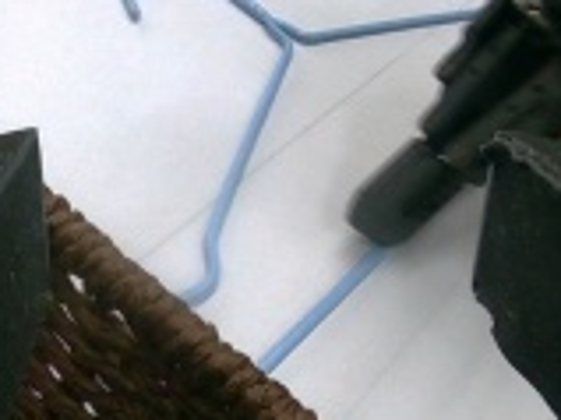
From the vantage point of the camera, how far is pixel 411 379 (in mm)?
277

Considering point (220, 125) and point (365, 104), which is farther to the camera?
point (365, 104)

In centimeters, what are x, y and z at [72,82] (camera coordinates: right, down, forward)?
(-8.9, -5.4, 32.3)

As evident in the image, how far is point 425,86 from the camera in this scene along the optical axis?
38.3 cm

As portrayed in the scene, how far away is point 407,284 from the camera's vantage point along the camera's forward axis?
305 millimetres

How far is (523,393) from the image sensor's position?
0.942 feet

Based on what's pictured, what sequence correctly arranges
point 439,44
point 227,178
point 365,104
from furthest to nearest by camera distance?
point 439,44 > point 365,104 > point 227,178

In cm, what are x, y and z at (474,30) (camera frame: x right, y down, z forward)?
(6.9, -6.5, 28.8)

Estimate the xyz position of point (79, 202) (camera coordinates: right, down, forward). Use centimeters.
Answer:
(-7.7, -0.3, 28.6)

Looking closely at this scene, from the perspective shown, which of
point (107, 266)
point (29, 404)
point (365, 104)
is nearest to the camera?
point (107, 266)

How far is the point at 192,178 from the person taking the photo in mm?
309

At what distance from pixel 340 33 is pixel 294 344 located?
0.592 feet

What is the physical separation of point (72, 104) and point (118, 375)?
18.9cm

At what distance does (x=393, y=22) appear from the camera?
1.341ft

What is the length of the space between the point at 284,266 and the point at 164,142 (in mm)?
73

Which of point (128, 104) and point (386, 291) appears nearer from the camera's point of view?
point (386, 291)

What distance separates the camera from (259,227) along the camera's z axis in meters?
0.302

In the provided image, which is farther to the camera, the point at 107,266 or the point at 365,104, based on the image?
the point at 365,104

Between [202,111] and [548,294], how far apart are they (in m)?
0.251

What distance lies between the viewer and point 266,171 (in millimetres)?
322

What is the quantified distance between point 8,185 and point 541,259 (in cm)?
6.8

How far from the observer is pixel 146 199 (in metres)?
0.295
